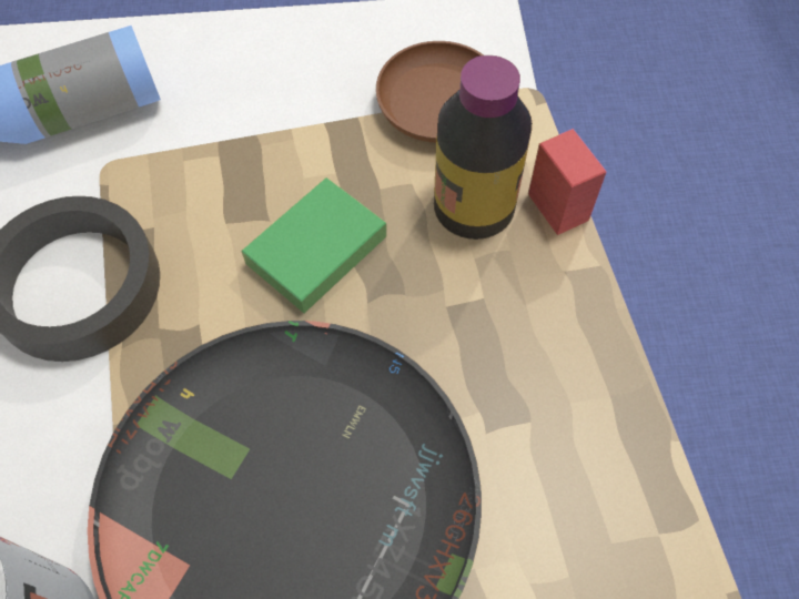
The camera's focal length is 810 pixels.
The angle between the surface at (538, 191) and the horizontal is 90°.
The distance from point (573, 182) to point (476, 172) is 2.3 inches.
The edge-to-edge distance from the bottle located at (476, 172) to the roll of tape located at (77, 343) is 6.7 inches.
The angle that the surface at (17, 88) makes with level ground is 26°.
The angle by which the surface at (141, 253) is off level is 0°.
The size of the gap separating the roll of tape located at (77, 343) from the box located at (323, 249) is 2.0 inches.
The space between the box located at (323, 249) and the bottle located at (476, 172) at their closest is 1.3 inches.
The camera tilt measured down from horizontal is 62°.
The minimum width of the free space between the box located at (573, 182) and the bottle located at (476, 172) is 0.4 inches.
